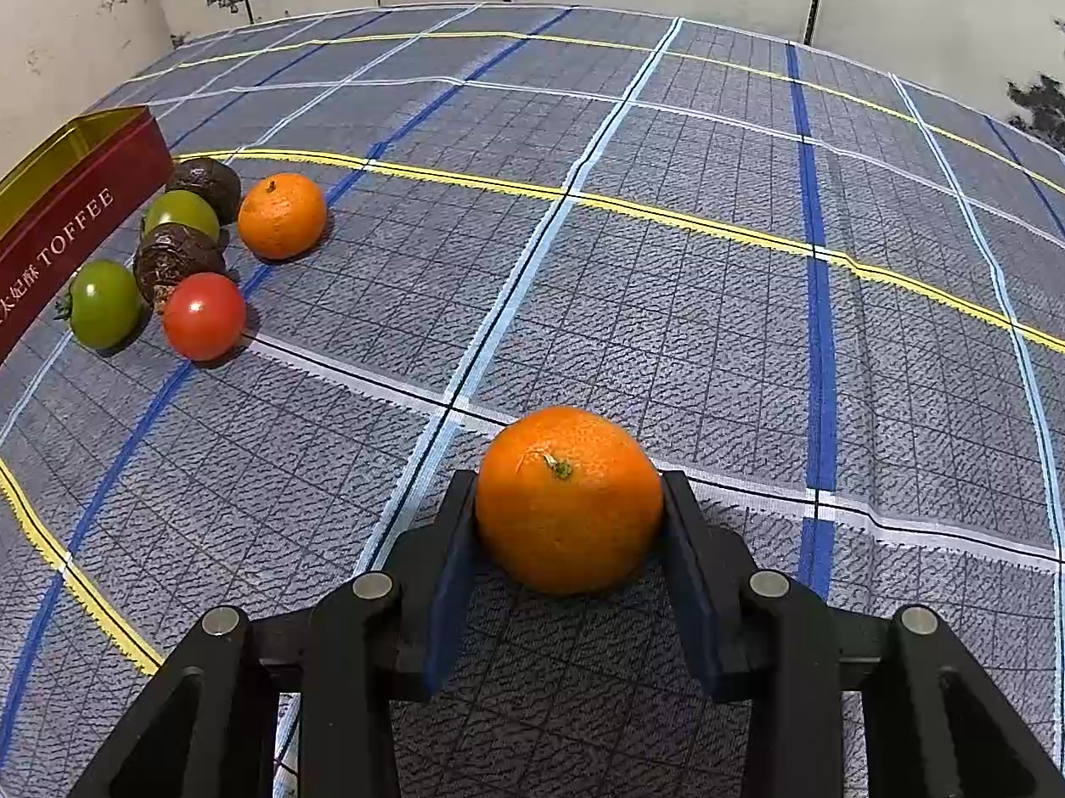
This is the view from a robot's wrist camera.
(1) If the robot picked up the smooth orange fruit at (568, 490), which horizontal direction would it need to carry it to reach the tomato at (205, 310)?
Solution: Left
(2) Does the smooth orange fruit at (568, 490) have a width above 2 centimeters? (yes/no)
Solution: Yes
(3) Which way, up or down in the image, would the tomato at (205, 310) have to slide to end up at the smooth orange fruit at (568, 490)?
Solution: Down
